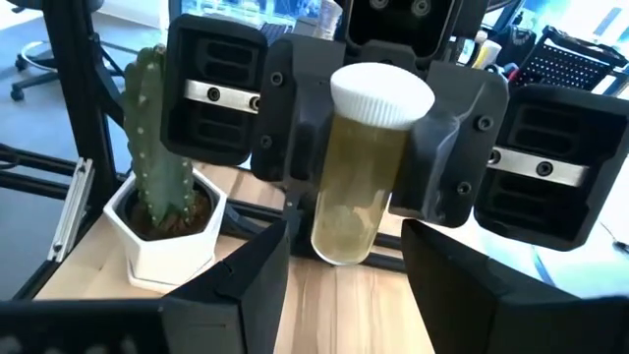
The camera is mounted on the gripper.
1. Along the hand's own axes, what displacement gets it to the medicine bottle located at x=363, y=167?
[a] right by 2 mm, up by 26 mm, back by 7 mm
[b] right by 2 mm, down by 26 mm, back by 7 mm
a
